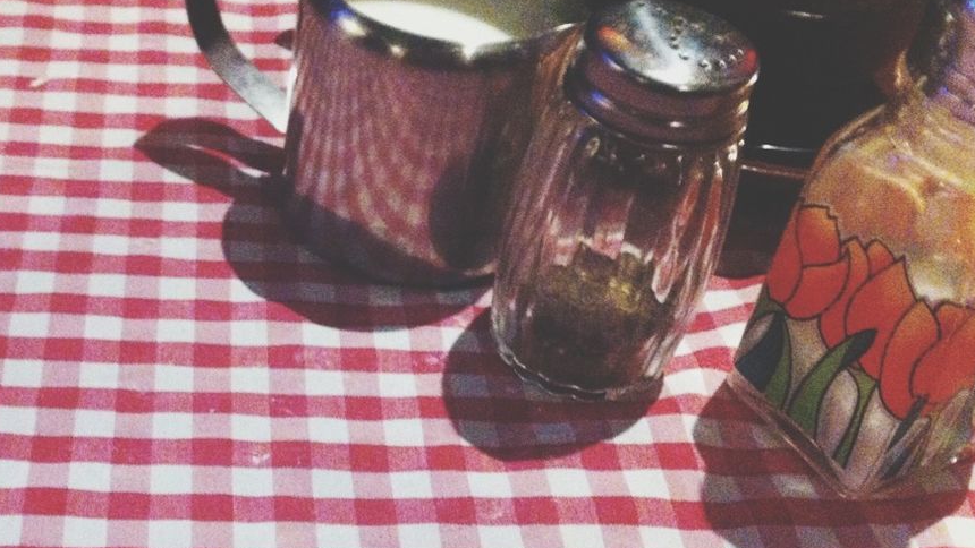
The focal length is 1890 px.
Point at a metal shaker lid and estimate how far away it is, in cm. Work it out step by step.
Pixel: (663, 73)
Edge pixels: (574, 56), (751, 88)
Apparent span = sqrt((751 - 574)^2 + (88 - 56)^2) = 180 px
Physical span: about 3.7 cm
Distance from the camera = focal length * physical span / apparent span = 1890 * 3.7 / 180 = 38.9 cm
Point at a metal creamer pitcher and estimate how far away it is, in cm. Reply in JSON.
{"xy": [399, 82], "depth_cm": 42.1}
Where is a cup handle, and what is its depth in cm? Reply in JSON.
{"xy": [212, 18], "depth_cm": 48.7}
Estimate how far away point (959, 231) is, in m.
0.388
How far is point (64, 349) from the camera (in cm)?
44.8
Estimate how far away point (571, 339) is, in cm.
43.9
